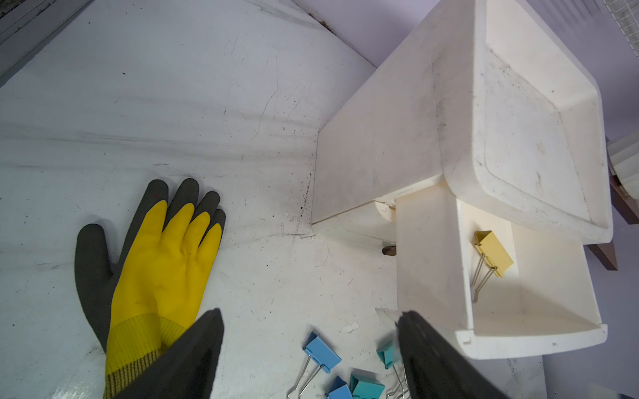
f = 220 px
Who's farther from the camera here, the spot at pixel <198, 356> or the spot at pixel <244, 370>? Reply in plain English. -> The spot at pixel <244, 370> sits farther back.
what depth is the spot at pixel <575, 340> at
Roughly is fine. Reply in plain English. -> The depth is 215 mm.
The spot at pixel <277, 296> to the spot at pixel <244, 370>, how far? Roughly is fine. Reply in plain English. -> Around 87 mm.
